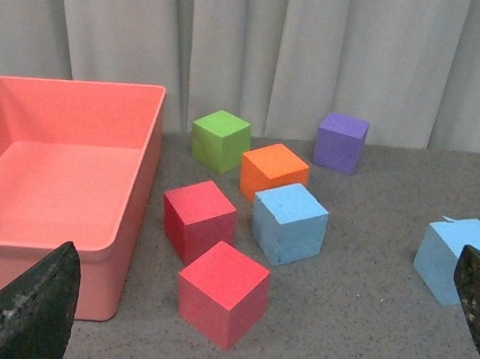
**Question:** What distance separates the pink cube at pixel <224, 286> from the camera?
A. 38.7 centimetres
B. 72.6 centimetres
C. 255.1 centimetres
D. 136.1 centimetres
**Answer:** A

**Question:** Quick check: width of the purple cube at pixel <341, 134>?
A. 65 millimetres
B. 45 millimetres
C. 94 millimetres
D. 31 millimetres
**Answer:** A

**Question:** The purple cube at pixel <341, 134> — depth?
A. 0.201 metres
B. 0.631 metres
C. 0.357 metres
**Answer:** B

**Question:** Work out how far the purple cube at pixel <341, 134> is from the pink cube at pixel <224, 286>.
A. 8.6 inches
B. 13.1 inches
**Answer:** B

